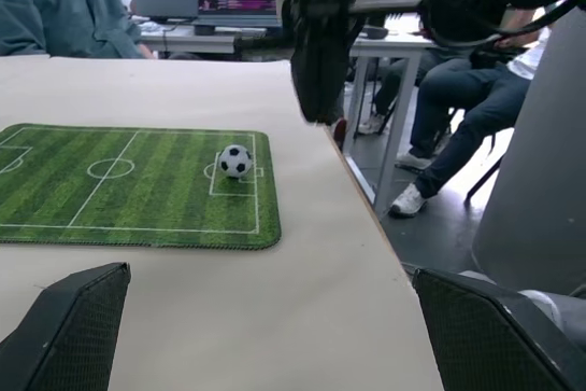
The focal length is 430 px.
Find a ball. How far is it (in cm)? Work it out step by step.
Pixel: (236, 163)
Opposite edges: (224, 150), (246, 173)
Apparent size = √((246 − 224)² + (173 − 150)²) = 32 px
Actual size ≈ 2.2 cm
Distance = focal length × actual size / apparent size = 430 × 2.2 / 32 = 29.6 cm
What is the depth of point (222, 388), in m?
0.149
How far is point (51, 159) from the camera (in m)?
0.317
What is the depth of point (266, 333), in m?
0.172
